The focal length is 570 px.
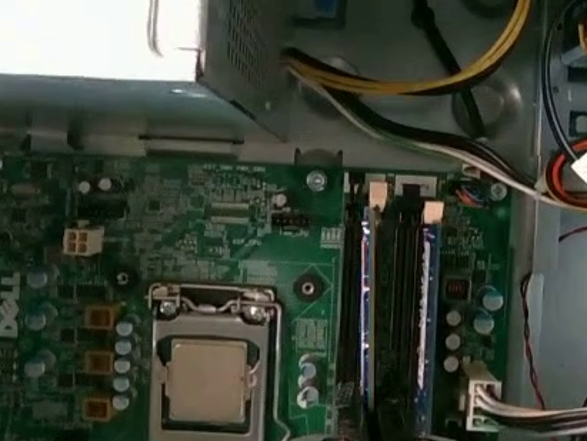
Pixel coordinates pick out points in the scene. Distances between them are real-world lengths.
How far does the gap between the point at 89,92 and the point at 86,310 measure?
0.464 ft

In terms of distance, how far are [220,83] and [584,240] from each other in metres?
0.194

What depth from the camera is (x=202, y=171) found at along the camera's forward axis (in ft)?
0.757

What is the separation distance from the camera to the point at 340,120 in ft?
0.764

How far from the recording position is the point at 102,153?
23.5 cm

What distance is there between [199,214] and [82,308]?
0.199ft

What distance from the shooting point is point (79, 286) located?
0.236 meters

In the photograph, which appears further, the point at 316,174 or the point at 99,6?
the point at 316,174

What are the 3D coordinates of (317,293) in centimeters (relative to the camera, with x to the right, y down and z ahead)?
(1.0, 2.9, 22.9)

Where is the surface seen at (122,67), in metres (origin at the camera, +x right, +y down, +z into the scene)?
(-0.026, -0.023, 0.086)

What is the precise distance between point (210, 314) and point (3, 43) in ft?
0.513

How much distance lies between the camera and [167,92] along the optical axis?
0.100 metres

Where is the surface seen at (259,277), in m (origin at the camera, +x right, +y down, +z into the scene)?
(-0.013, 0.023, 0.231)

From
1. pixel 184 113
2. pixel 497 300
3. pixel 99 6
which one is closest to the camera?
pixel 99 6

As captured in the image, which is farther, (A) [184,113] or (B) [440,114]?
(B) [440,114]

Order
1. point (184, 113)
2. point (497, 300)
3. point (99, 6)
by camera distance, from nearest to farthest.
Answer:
1. point (99, 6)
2. point (184, 113)
3. point (497, 300)

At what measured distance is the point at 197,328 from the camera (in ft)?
0.752

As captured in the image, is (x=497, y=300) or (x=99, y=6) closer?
(x=99, y=6)

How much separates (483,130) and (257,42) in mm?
122

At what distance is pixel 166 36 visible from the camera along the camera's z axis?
0.086 metres

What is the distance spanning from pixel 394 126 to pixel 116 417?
6.37 inches

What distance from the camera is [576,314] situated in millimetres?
236

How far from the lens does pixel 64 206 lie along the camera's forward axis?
235mm
